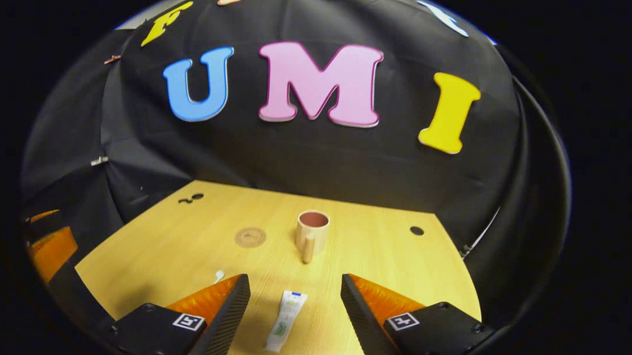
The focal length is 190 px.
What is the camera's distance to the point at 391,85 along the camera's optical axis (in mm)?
463

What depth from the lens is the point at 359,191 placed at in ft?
2.187

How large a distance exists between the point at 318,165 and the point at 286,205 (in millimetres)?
194

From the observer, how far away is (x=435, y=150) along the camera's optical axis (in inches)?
21.26

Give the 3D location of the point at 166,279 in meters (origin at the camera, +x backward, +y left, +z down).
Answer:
(-0.255, 0.332, 0.255)

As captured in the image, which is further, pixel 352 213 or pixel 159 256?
pixel 352 213

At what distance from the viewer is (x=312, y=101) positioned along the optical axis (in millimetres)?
507

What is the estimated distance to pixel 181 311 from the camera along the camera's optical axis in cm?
5.8

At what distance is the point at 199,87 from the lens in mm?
484

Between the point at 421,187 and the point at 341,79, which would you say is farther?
the point at 421,187

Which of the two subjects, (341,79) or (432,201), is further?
(432,201)

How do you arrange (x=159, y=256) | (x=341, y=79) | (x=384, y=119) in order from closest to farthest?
(x=159, y=256) → (x=341, y=79) → (x=384, y=119)

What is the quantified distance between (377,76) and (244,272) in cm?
68.0

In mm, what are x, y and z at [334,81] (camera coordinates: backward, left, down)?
(-472, -62, -313)

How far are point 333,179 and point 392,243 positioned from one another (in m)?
0.315

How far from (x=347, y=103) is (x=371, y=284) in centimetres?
51.7

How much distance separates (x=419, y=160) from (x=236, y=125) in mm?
631

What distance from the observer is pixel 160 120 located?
1.776 ft

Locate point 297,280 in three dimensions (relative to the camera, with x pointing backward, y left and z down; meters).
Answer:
(-0.339, 0.035, 0.247)

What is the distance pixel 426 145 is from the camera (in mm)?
537

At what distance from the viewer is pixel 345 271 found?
37.4 centimetres

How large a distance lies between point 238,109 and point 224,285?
583mm

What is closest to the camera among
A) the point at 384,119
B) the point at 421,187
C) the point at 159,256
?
the point at 159,256
